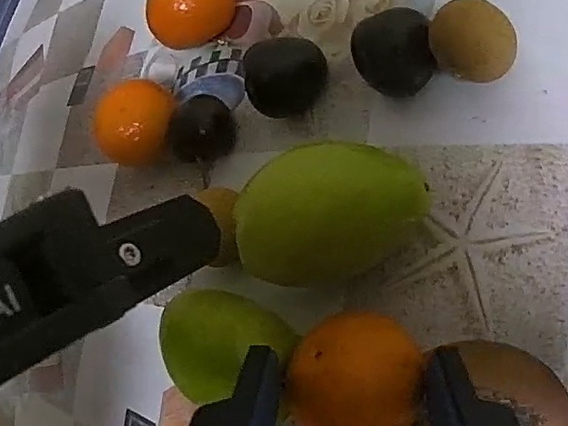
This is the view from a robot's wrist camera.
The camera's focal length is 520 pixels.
### Given the green mango at (324, 213) and the small orange at (192, 3), return the one closer to the camera.
the green mango

### Tell me the width of the green mango at (324, 213) in the real world. Measure in inches.
1.4 inches

### how long is the green mango at (324, 213)
Measure in inches.
2.1 inches

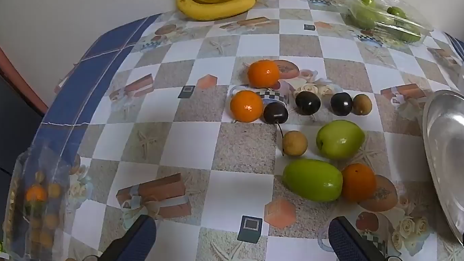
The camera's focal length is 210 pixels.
### Given the small tan fruit at (294, 142) and the green mango at (316, 180), return the one closer to the camera.
the green mango

